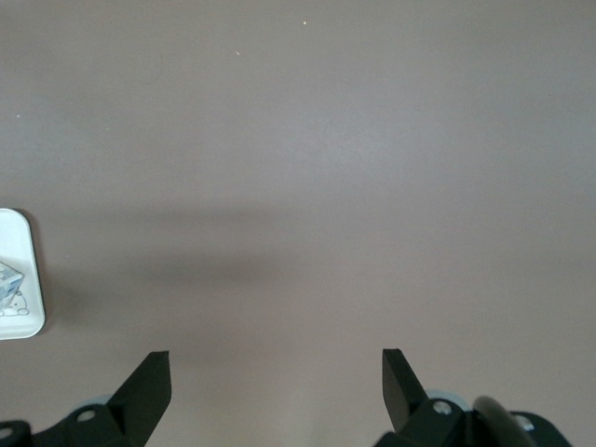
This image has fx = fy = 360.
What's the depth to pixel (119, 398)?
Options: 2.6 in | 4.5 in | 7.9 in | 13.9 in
4.5 in

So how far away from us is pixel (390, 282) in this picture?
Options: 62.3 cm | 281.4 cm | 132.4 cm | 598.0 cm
62.3 cm

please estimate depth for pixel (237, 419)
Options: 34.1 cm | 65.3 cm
65.3 cm

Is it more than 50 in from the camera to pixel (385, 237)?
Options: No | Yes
No

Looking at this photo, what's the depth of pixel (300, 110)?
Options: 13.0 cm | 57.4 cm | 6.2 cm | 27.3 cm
57.4 cm

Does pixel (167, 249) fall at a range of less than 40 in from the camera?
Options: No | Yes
Yes

